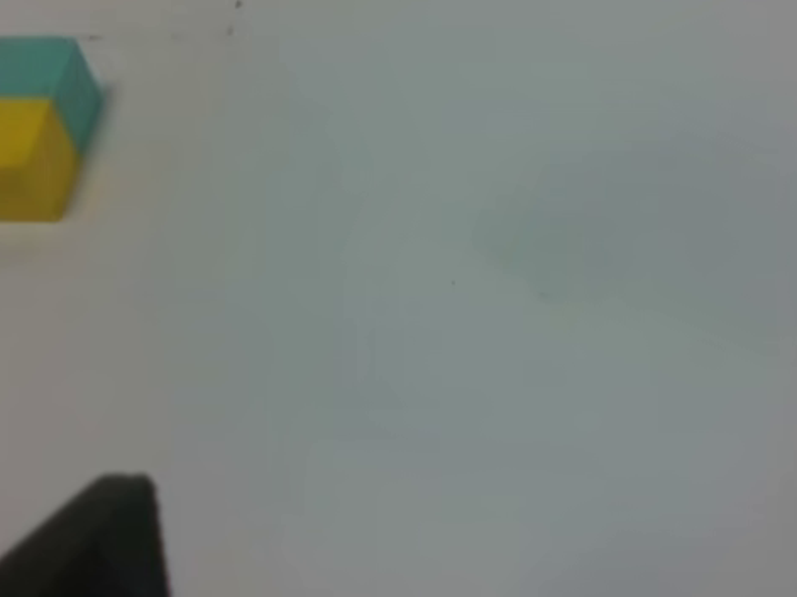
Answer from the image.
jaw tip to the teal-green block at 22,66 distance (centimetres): 41
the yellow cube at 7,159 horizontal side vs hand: left
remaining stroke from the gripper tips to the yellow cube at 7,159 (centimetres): 31
